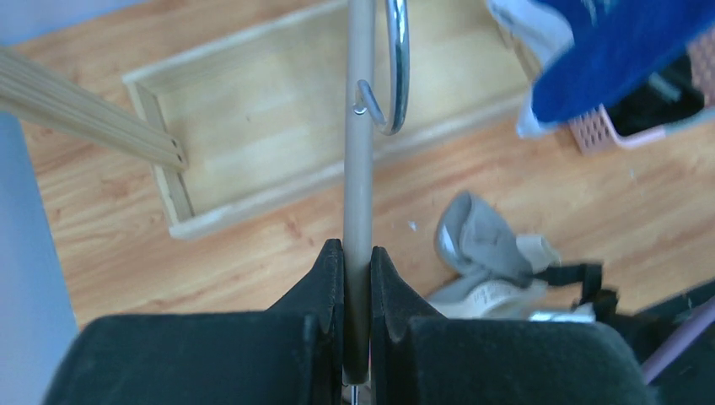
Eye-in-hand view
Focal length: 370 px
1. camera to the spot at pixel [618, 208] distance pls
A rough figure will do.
52 centimetres.
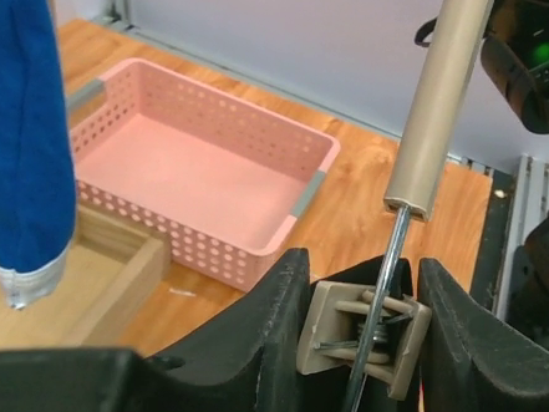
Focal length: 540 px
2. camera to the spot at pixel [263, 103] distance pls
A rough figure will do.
82 centimetres.
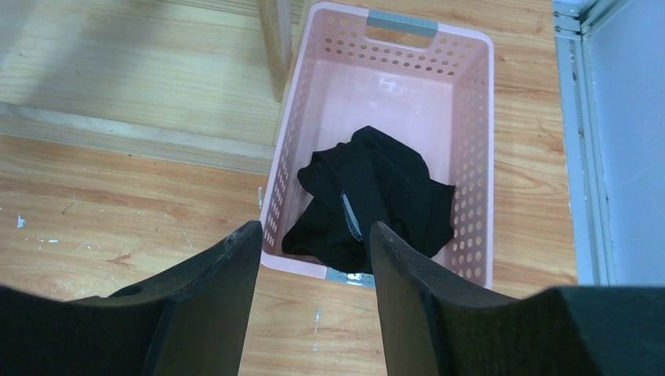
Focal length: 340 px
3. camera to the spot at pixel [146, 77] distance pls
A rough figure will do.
42 centimetres.
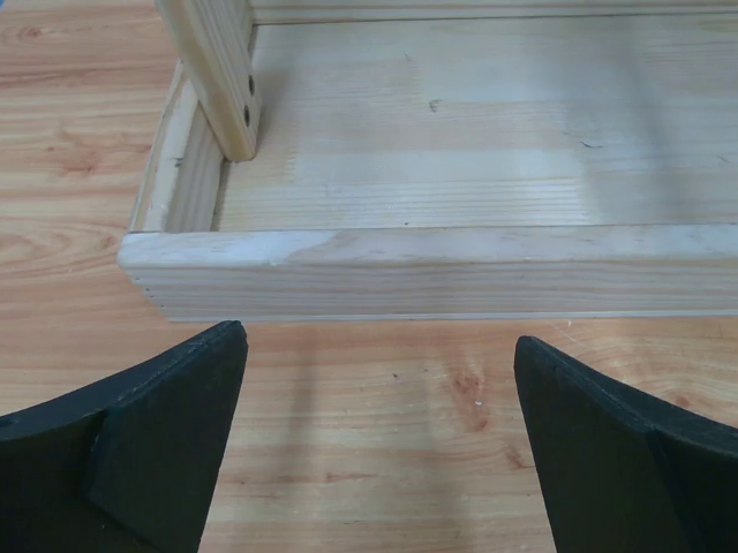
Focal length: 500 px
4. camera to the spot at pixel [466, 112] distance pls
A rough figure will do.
29 centimetres.
